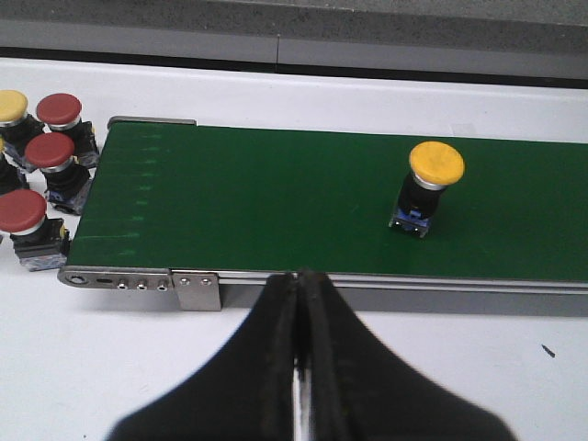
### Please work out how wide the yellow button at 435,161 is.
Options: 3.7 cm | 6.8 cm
3.7 cm

